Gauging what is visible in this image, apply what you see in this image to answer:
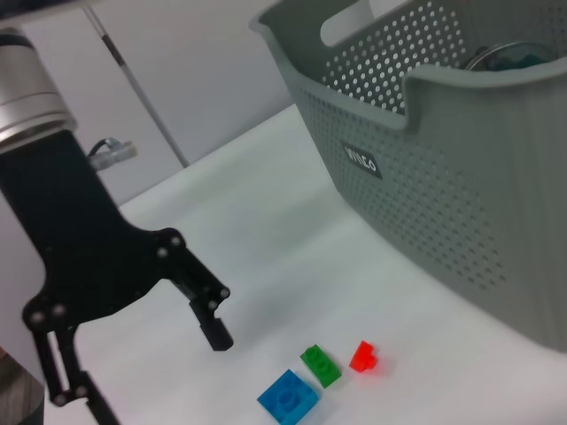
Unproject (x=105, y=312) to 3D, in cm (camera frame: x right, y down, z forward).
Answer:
(-10.7, 5.6, 31.5)

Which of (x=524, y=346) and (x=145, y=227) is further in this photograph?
(x=145, y=227)

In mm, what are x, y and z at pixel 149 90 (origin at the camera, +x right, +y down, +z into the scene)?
(-189, -169, 730)

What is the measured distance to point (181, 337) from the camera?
490 mm

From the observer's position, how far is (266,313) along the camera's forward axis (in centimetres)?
46.5

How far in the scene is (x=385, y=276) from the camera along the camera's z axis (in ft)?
1.439

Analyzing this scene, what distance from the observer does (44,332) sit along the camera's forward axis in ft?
0.986

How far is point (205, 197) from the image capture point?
27.33 inches

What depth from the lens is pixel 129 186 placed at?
2.556ft

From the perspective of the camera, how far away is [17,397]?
175.4 centimetres

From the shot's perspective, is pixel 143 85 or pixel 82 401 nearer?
pixel 82 401

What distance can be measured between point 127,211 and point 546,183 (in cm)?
62.7

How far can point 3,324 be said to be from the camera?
2.650ft

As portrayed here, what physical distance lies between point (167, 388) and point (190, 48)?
463 millimetres

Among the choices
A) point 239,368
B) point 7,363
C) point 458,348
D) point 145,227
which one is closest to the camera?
point 458,348

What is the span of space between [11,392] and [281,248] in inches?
65.01

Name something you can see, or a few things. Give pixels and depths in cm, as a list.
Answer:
- storage bin (461, 204): 29.8 cm

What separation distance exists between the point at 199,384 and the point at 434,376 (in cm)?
18.9
